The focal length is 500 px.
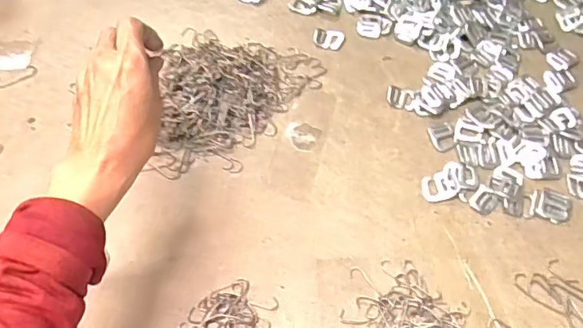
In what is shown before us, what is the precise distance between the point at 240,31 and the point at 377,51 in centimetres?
16.3

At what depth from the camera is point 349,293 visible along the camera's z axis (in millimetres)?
421

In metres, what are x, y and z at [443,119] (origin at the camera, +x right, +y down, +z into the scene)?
(0.156, -0.045, 0.513)

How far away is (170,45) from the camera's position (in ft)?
1.901

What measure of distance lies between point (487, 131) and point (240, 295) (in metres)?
0.289

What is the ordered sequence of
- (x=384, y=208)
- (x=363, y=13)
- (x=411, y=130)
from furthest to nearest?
1. (x=363, y=13)
2. (x=411, y=130)
3. (x=384, y=208)

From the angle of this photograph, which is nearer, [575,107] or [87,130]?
[87,130]

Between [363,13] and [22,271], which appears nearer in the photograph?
[22,271]

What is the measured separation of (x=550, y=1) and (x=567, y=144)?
214 mm

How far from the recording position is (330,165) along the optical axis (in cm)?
48.8

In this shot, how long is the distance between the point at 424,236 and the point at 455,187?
59mm

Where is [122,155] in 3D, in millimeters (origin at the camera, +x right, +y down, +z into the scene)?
(-113, -6, 335)

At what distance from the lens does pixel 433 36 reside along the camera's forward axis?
56.9cm

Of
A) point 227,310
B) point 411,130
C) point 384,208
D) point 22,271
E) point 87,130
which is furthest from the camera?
point 411,130

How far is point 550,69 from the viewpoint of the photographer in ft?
1.774

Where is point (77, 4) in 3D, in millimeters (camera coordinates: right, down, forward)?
(-269, -201, 629)

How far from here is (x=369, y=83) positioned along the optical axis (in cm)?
54.5

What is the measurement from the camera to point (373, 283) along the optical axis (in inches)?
16.66

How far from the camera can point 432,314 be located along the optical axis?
40.7cm

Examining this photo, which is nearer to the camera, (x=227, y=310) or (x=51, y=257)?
(x=51, y=257)

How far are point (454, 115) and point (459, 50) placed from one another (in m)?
0.092

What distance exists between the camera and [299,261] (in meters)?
0.436

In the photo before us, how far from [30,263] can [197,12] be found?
407 mm
